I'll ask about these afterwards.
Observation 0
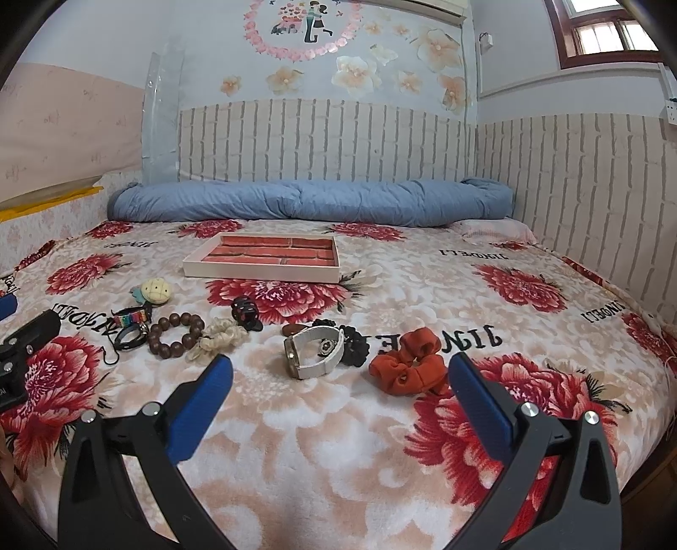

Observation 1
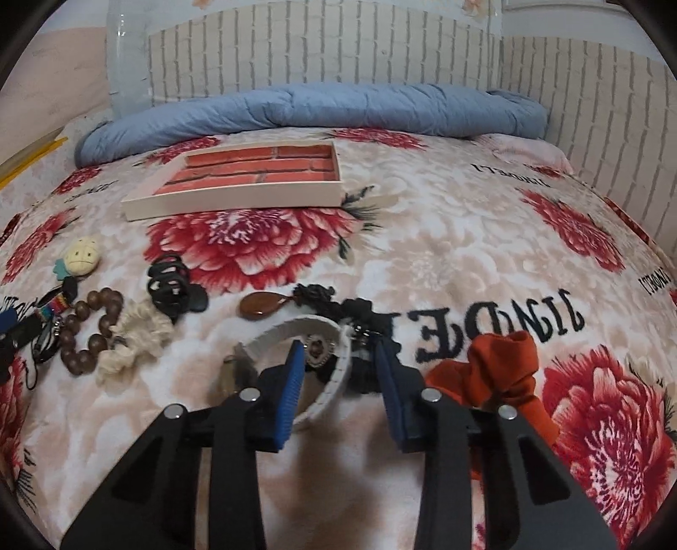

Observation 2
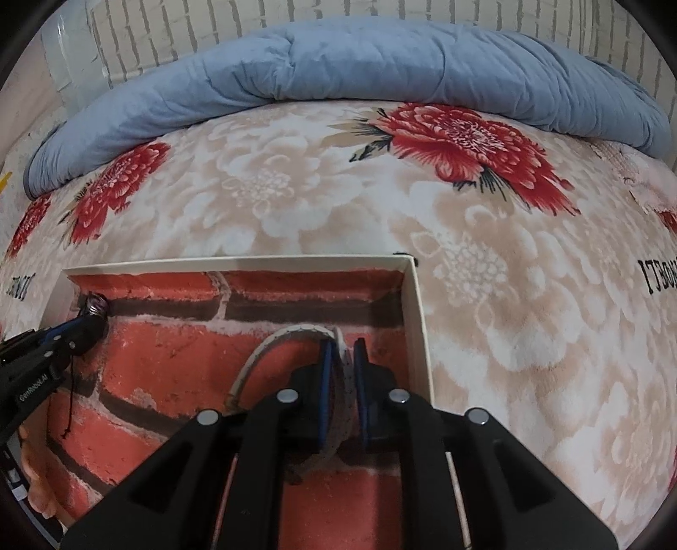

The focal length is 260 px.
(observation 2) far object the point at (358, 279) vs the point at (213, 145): The point at (213, 145).
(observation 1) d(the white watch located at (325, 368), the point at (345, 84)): 100.7 cm.
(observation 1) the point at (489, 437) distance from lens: 6.0 cm.
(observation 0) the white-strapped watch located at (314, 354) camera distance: 31.3 cm.
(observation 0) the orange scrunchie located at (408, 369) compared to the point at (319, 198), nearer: The orange scrunchie located at (408, 369).
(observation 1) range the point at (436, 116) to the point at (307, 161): 56.2 cm.
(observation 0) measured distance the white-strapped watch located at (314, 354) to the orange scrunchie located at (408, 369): 12.3 cm.
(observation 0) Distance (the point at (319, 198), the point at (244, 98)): 84.2 cm.
